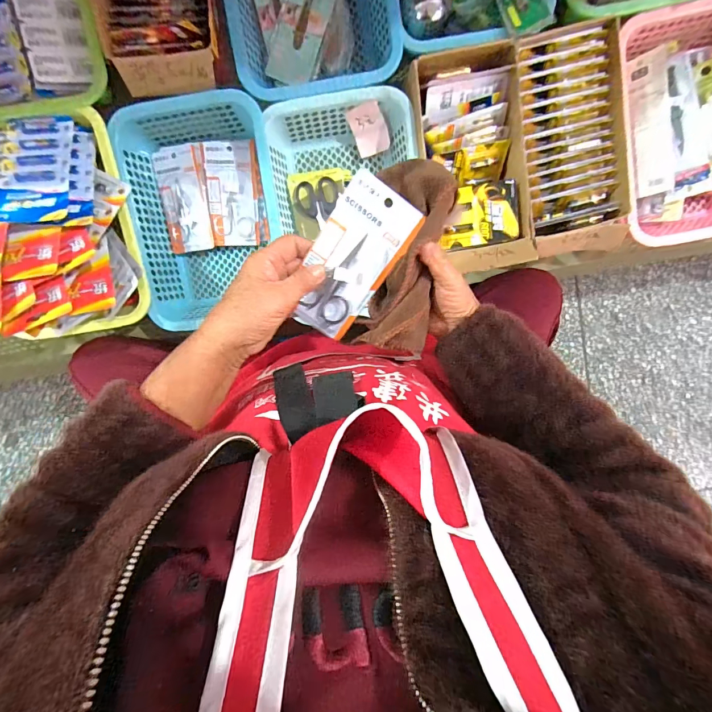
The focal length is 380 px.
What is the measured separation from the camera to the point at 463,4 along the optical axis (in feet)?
1.64

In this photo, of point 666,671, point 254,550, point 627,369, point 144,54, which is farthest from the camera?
point 627,369

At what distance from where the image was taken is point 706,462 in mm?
1081

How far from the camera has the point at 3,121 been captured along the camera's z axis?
0.52 metres

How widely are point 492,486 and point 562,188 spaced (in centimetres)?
51.3

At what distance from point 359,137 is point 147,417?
50.0cm

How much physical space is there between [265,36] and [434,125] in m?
0.28

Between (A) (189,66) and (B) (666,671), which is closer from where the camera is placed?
(B) (666,671)

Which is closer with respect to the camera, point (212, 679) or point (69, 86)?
point (212, 679)

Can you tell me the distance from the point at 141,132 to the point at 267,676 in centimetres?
65.7

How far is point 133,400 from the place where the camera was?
0.29m

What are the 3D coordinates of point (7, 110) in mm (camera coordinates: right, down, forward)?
(-481, -338, 519)

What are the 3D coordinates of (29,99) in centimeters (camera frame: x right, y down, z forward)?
(-45.2, -35.4, 52.1)

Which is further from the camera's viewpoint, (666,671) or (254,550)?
(254,550)

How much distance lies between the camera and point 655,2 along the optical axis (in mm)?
504

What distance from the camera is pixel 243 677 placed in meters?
0.14

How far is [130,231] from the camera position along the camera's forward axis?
0.54m

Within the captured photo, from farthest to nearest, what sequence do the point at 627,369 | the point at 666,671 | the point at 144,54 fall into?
the point at 627,369 → the point at 144,54 → the point at 666,671

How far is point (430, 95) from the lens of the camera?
0.52 meters

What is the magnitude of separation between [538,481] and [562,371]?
17.7 centimetres

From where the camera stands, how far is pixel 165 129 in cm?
54.4

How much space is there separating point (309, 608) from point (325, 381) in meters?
0.15

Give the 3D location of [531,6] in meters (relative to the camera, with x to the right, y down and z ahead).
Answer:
(0.226, -0.449, 0.484)
